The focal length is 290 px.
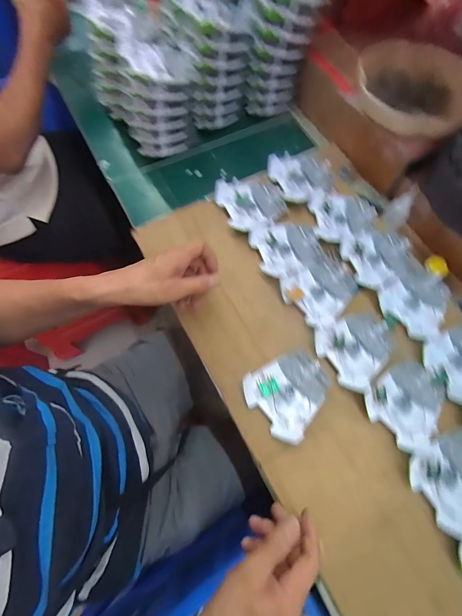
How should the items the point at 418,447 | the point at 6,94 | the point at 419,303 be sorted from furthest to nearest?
the point at 6,94 → the point at 419,303 → the point at 418,447

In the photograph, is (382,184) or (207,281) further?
(382,184)

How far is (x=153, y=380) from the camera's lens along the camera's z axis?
0.55 meters

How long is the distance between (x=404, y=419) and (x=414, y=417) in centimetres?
1.5

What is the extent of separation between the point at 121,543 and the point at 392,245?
0.62 metres

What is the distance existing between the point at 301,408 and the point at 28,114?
637 mm

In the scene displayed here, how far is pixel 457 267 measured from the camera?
0.46 m

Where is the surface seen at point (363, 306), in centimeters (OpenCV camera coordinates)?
(20.8, 0.1, 43.4)

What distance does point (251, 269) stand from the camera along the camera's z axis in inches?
18.48

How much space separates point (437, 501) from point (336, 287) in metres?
0.31

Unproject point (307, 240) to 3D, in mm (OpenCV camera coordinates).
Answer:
(130, -110, 480)

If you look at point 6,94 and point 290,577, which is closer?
point 290,577

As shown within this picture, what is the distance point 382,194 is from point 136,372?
56.6 cm

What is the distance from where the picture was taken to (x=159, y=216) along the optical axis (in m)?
0.52

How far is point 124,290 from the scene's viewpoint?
0.34 m

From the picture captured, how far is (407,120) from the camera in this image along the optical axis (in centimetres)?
45.6

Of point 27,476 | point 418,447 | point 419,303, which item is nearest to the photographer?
point 27,476

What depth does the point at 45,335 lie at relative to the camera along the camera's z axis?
1010mm

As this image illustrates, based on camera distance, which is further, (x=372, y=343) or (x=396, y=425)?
(x=372, y=343)

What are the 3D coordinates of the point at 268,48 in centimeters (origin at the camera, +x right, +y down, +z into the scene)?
(6.8, -43.9, 51.1)

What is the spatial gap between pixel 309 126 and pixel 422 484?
65.7 centimetres

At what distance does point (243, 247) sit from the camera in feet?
1.58

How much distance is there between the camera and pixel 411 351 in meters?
0.41
